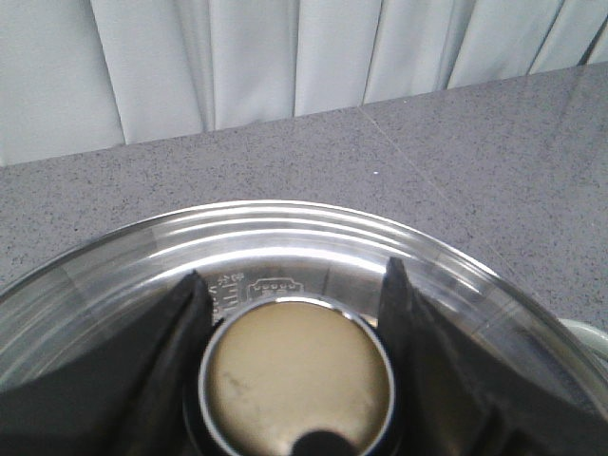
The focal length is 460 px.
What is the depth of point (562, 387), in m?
0.157
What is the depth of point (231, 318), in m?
0.102
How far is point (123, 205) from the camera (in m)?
0.422
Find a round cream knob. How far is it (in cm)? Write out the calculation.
Location: (296, 381)
Edge pixels: (199, 376), (394, 376)
Size in the image = 394 - 199 = 195 px
Actual size ≈ 3.9 cm
Distance = focal length × actual size / size in the image = 460 × 3.9 / 195 = 9.2 cm
